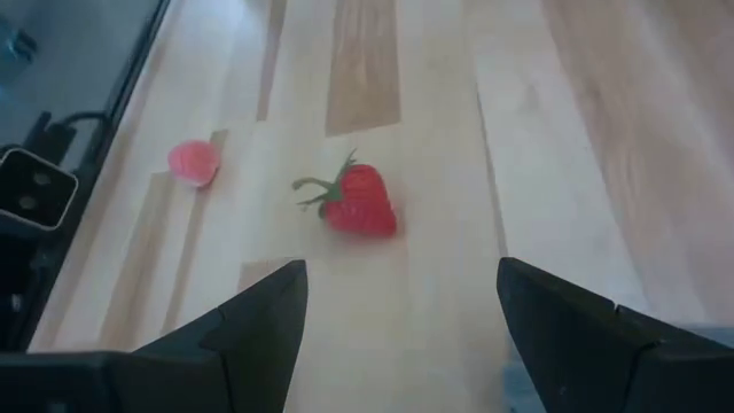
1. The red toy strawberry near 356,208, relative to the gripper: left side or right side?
left
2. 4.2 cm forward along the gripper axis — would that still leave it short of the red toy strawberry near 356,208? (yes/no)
yes
